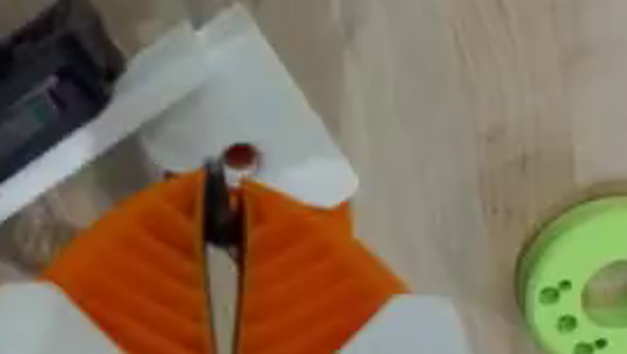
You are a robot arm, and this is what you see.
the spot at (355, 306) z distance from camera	166 mm
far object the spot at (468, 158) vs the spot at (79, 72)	The spot at (468, 158)
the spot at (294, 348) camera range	158 mm
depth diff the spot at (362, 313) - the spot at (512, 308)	-285 mm
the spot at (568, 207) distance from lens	431 mm
